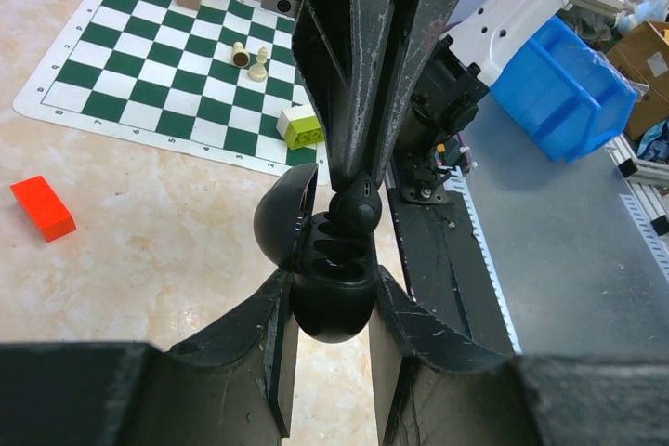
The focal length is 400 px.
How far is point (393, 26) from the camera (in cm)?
13.6
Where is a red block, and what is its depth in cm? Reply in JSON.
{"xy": [36, 197], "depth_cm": 33.4}
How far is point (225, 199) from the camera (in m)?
0.43
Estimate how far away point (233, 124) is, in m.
0.48
